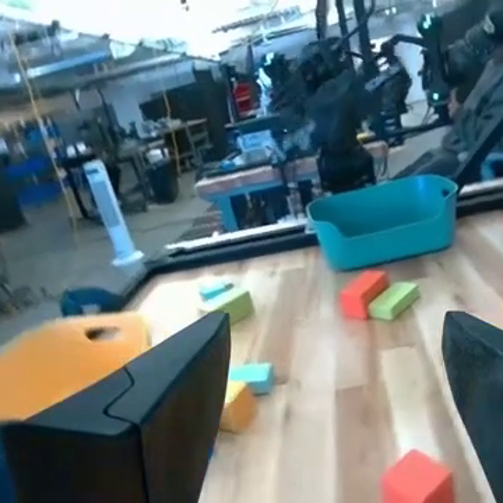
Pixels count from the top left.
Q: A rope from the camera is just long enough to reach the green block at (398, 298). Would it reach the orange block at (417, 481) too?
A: yes
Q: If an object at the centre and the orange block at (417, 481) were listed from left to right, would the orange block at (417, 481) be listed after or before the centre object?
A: after
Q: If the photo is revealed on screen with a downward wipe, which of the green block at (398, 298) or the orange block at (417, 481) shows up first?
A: the green block
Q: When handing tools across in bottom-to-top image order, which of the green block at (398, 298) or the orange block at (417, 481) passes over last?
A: the green block
